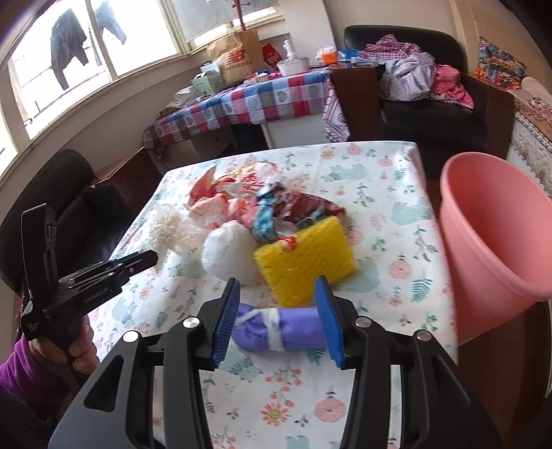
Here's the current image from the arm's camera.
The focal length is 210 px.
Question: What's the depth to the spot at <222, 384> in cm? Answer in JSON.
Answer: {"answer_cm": 14.5}

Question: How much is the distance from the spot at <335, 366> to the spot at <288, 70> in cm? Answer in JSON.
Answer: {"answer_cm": 120.3}

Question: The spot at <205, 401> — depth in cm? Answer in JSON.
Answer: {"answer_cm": 13.4}

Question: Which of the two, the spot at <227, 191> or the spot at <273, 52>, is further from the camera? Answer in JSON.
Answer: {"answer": "spot at <273, 52>"}

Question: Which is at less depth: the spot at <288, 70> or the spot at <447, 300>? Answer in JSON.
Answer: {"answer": "spot at <447, 300>"}

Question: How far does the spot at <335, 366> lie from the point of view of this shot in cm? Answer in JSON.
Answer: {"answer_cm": 13.6}

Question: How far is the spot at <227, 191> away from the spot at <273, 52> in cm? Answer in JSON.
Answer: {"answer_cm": 157.8}

